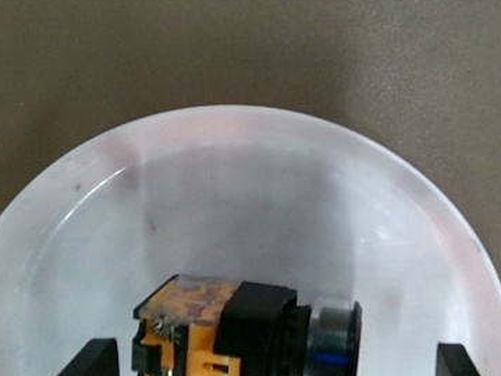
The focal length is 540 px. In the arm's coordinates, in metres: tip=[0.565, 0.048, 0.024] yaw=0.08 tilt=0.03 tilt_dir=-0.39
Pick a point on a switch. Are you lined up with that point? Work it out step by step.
Switch: at (247, 350)
Going straight down, the gripper lands at: (282, 355)
Offset right in the image ≈ -0.010 m
Offset up in the image ≈ 0.006 m
Image right, in the arm's axes = (cos(yaw), sin(yaw)) = (cos(0.08), sin(0.08)) = (0.997, 0.080)
Image up, in the arm's axes = (-sin(yaw), cos(yaw)) = (-0.080, 0.997)
Move = offset right · image right + offset up · image up = -0.010 · (0.997, 0.080) + 0.006 · (-0.080, 0.997) = (-0.010, 0.005) m
Target = tip + move = (0.565, 0.048) + (-0.010, 0.005) = (0.555, 0.053) m
Length of the move = √((-0.010)² + 0.005²) = 0.011 m
Lined up (within 0.02 m)? 0.011 < 0.02, so yes
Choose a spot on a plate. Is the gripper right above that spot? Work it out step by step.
Plate: at (260, 185)
Going straight down, the gripper lands at: (282, 355)
Offset right in the image ≈ -0.007 m
Offset up in the image ≈ 0.048 m
Image right, in the arm's axes = (cos(yaw), sin(yaw)) = (cos(0.08), sin(0.08)) = (0.997, 0.080)
Image up, in the arm's axes = (-sin(yaw), cos(yaw)) = (-0.080, 0.997)
Move = offset right · image right + offset up · image up = -0.007 · (0.997, 0.080) + 0.048 · (-0.080, 0.997) = (-0.011, 0.047) m
Target = tip + move = (0.565, 0.048) + (-0.011, 0.047) = (0.554, 0.095) m
Length of the move = √((-0.011)² + 0.047²) = 0.048 m
Lined up (within 0.02 m)? 0.048 ≥ 0.02, so no
